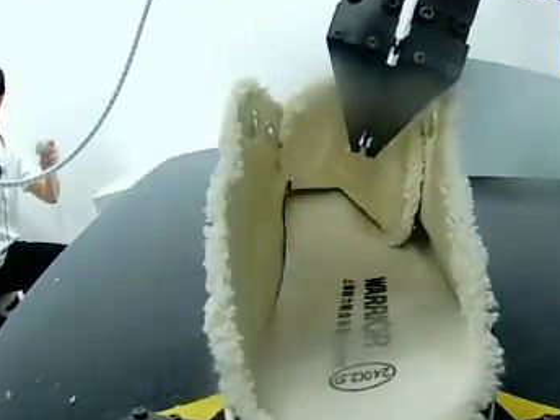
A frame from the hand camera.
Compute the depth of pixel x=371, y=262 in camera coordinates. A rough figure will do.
About 0.14 m.
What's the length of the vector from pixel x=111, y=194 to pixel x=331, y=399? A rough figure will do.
Around 1.42 m.
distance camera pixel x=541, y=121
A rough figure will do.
Maybe 0.32 m.
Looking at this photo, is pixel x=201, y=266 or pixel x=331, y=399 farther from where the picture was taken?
Pixel x=201, y=266, it's more distant.
